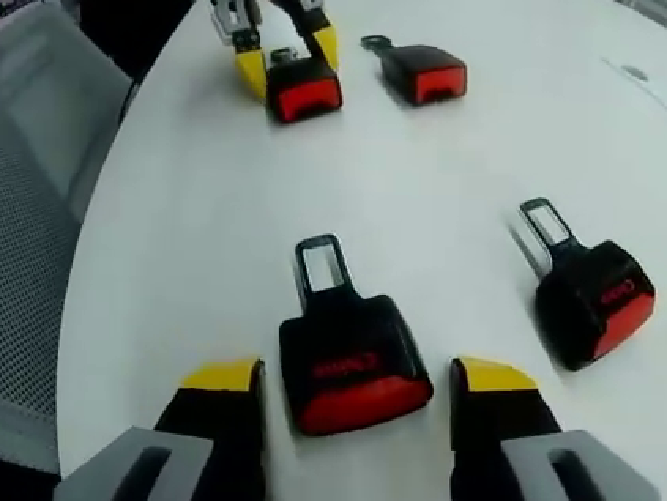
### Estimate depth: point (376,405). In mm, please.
100 mm

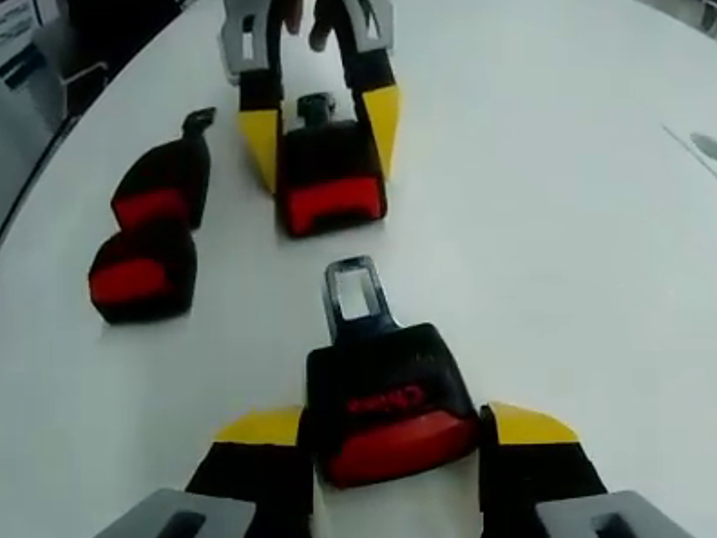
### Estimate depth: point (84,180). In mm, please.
259 mm

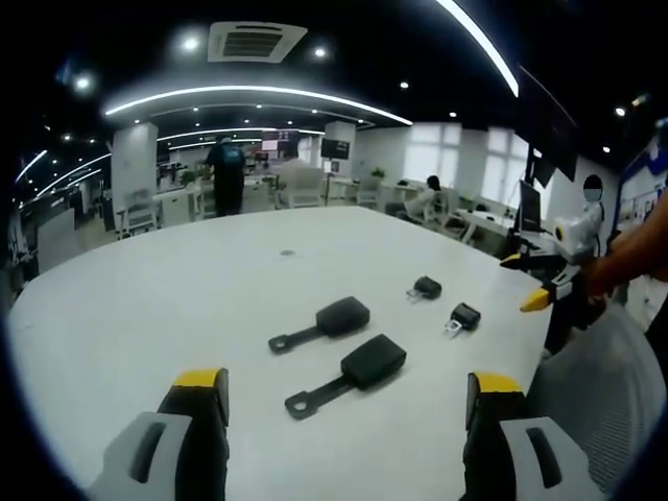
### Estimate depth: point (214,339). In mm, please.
273 mm

